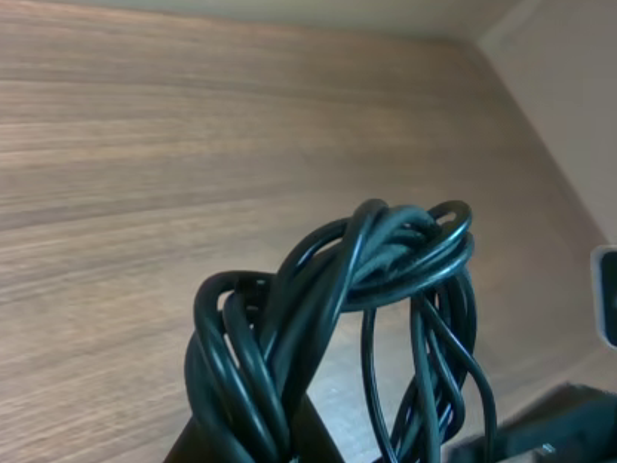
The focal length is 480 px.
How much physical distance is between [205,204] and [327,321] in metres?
0.343

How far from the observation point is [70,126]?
38.0 cm

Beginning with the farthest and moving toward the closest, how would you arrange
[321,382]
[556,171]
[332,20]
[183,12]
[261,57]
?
[556,171] → [332,20] → [261,57] → [183,12] → [321,382]

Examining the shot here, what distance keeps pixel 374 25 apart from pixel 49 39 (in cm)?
45.6

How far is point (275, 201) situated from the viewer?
46.1 centimetres

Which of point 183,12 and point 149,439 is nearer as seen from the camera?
point 149,439

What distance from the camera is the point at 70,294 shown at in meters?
0.320

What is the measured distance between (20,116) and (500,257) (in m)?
0.539

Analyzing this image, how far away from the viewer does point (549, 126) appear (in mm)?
822

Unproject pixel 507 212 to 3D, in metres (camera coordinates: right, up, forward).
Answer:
(0.262, 0.024, 0.667)

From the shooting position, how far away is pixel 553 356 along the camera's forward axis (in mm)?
574

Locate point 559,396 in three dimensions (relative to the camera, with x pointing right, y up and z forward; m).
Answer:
(0.097, -0.064, 0.194)

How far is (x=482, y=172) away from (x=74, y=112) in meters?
0.523

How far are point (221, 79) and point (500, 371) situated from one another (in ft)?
1.377

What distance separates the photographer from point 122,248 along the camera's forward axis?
1.167ft

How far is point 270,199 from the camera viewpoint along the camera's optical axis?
1.504 feet

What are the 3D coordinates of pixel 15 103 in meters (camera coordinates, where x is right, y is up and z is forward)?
(-0.235, 0.103, 0.364)

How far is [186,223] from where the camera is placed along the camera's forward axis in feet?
1.301

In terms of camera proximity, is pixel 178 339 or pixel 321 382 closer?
pixel 178 339

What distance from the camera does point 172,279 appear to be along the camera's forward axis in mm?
366

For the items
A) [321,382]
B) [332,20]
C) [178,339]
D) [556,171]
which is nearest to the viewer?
[178,339]

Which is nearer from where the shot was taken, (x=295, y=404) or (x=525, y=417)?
(x=295, y=404)

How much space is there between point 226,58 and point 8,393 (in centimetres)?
38.8
